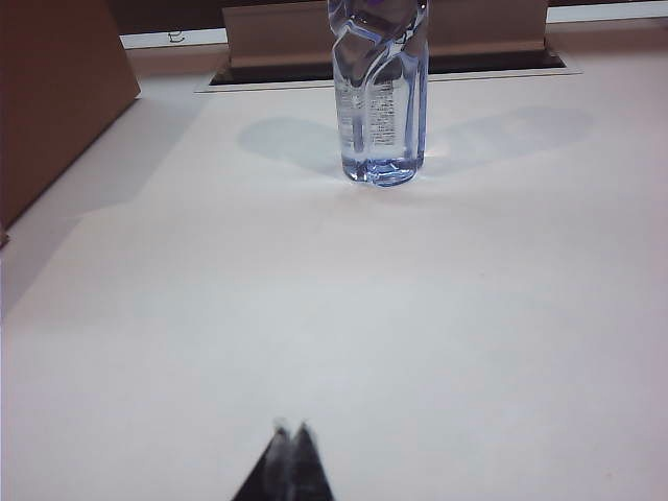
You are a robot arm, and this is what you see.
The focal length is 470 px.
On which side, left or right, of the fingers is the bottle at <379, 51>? Right
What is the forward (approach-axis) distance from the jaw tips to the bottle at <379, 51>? 24 cm
